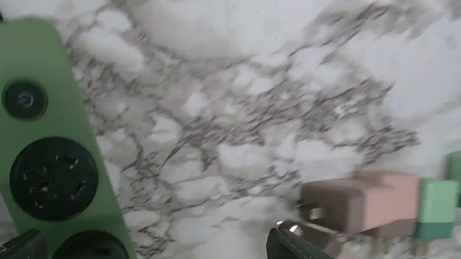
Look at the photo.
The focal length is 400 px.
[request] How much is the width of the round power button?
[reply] 0.7 inches
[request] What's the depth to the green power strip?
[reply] 6.2 inches
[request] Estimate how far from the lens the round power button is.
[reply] 6.3 inches
